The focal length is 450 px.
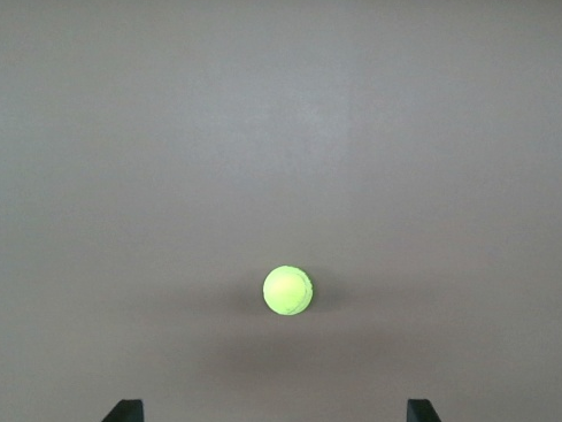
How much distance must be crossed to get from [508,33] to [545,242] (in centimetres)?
29.1

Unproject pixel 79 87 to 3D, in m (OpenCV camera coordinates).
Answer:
(-0.271, -0.165, 0.626)

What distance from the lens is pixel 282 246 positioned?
0.625 m

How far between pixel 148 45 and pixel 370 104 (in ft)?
1.012

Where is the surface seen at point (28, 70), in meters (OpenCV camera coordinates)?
(-0.340, -0.188, 0.627)

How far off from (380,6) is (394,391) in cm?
53.9

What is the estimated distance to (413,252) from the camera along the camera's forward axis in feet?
2.026

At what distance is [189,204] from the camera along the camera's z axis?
62.8 centimetres

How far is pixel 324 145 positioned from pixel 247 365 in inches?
13.05

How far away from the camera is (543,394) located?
24.37 inches

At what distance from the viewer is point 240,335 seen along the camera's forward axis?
0.634m

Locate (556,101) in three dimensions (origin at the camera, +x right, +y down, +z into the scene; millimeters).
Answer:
(379, -150, 598)

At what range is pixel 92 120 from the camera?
0.627 metres

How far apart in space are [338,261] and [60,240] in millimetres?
392

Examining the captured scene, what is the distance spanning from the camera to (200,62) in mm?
617

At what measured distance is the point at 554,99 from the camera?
599 millimetres

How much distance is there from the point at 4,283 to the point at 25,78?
0.938 ft

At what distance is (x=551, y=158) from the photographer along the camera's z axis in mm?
603
